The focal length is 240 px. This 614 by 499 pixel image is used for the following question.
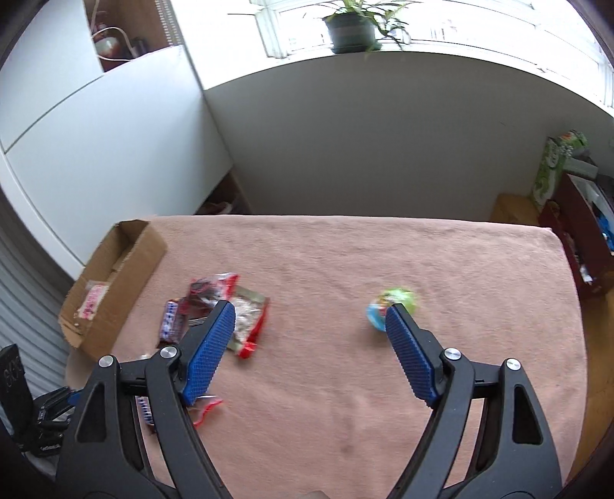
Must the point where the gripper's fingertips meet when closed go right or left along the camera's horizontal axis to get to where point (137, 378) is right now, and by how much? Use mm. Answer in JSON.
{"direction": "left", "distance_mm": 60}

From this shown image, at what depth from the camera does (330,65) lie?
1.601 feet

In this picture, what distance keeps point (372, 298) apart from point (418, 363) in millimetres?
165

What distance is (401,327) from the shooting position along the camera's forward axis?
0.304 feet

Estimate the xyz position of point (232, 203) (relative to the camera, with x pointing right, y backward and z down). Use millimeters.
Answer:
(-299, -889, -154)

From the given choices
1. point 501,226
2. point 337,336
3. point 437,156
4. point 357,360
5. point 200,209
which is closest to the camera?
point 357,360

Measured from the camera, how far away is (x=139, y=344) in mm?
248

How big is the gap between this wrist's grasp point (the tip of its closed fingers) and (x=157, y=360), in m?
0.086

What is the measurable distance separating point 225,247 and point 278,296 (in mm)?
128

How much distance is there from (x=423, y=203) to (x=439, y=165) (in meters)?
0.153

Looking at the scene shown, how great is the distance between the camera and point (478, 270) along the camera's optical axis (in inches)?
8.50

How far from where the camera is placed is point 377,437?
14.0 cm

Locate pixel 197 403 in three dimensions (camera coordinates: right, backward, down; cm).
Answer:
(-11.7, -18.6, 17.0)

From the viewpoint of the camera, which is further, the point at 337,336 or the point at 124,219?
the point at 124,219

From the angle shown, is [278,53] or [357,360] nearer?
[357,360]

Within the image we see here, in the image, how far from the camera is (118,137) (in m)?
0.387

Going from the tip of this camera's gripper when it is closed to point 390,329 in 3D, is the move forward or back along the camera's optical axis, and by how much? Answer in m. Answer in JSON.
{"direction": "back", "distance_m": 0.023}

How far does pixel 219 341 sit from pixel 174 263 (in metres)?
0.313

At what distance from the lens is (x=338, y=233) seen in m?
0.304

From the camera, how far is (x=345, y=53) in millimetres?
455

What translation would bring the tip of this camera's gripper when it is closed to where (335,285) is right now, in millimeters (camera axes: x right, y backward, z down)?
(29, -127, 10)

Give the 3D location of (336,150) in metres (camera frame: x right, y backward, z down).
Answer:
(0.085, -0.681, -0.283)

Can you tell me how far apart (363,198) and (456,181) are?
1.069ft

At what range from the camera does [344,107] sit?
1.875 ft

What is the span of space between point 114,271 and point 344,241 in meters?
0.466

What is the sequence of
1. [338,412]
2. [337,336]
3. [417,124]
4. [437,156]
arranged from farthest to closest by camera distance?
[437,156] > [417,124] > [337,336] > [338,412]

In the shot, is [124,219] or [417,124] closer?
[124,219]
